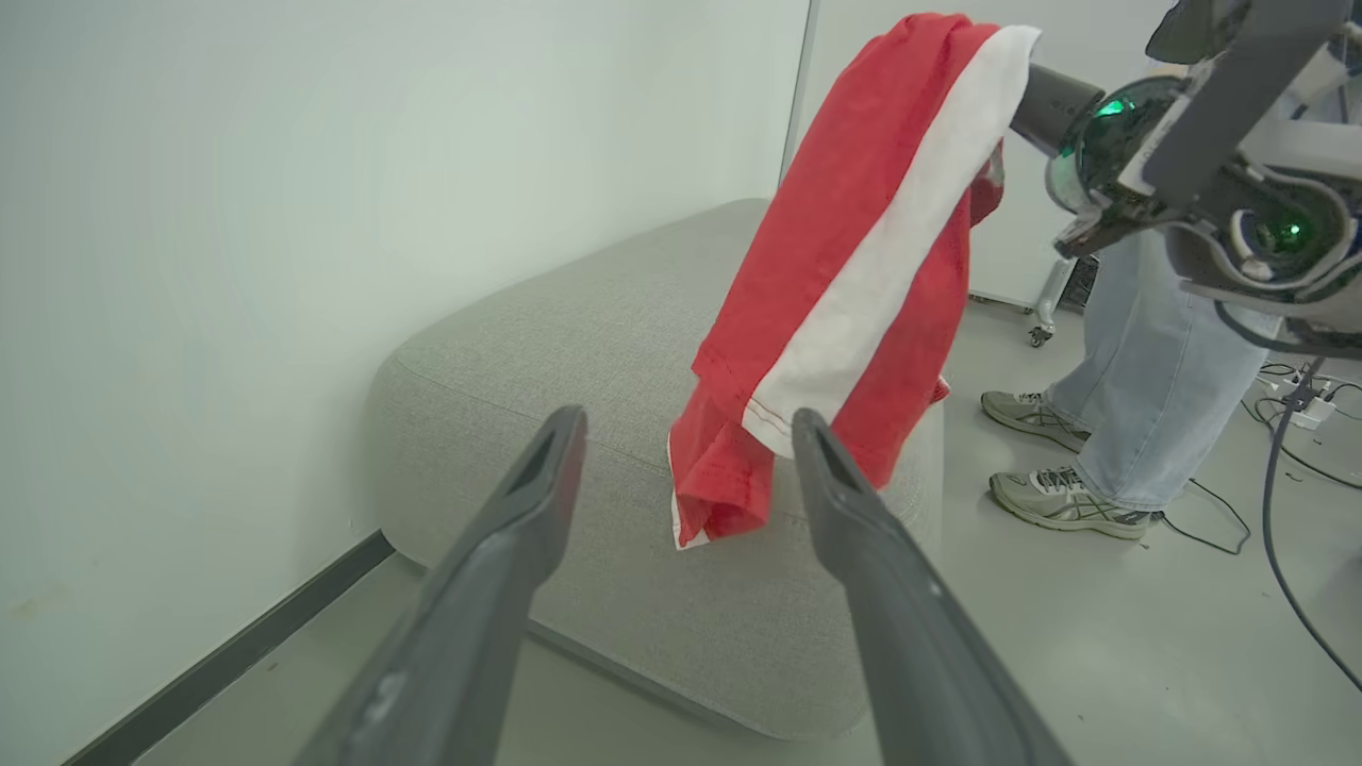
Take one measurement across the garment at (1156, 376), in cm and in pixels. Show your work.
Real span ≈ 27.8 cm
Endpoints: (1084, 333), (1228, 419)
Span in pixels = √((1228 - 1084)² + (419 - 333)²) = 168 px
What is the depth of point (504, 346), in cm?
49.2
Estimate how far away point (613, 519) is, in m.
0.414
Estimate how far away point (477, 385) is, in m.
0.460
